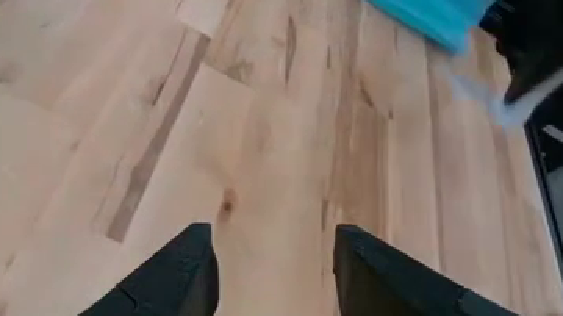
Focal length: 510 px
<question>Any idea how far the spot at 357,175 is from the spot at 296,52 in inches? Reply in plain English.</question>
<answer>approx 4.9 inches</answer>
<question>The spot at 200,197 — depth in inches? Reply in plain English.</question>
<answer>About 12.0 inches from the camera.</answer>
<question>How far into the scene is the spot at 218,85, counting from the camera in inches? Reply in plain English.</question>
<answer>14.6 inches or so.</answer>
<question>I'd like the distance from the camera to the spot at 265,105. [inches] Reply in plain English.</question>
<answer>Estimated at 15.1 inches.</answer>
